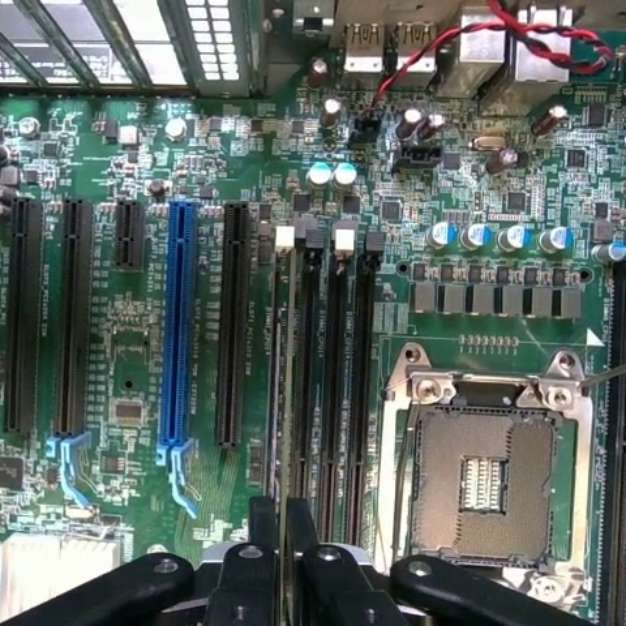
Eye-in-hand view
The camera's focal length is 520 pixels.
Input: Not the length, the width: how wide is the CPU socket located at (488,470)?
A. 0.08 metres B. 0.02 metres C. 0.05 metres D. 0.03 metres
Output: C
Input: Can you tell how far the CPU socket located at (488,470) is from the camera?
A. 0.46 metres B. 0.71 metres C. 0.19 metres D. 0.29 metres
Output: C
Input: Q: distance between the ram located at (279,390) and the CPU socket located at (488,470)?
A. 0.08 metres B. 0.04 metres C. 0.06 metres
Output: A
